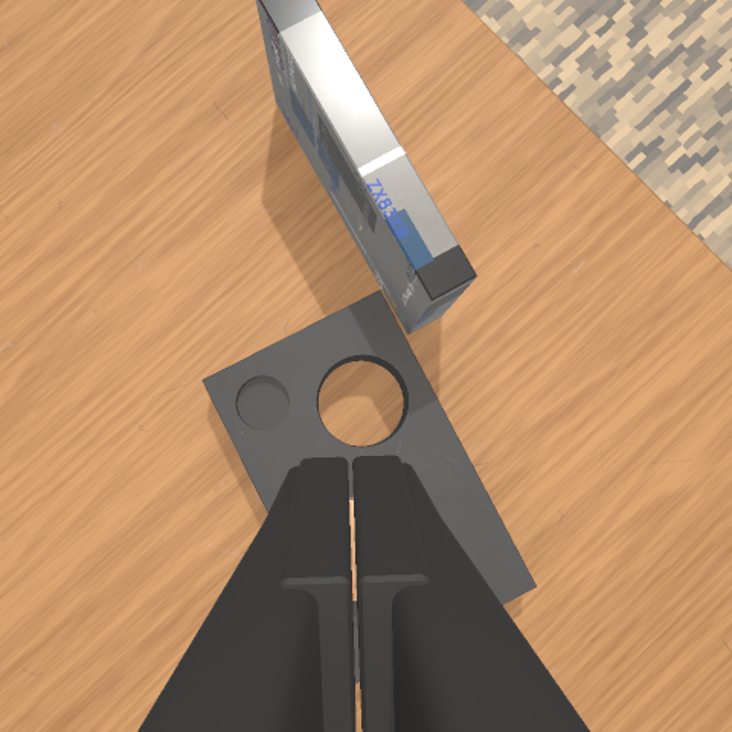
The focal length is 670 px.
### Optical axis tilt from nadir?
6 degrees.

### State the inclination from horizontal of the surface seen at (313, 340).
0 degrees.

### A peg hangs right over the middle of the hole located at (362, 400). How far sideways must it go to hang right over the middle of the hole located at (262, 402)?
4.8 centimetres.

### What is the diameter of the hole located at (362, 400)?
4.5 centimetres.

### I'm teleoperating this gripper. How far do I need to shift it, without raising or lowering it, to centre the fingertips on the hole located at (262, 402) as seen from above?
4.9 centimetres.

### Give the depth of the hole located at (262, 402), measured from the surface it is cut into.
0.5 centimetres.

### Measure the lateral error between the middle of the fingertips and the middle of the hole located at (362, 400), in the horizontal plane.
3.2 centimetres.

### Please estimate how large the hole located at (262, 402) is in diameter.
2.6 centimetres.

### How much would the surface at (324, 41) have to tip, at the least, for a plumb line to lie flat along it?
90 degrees.

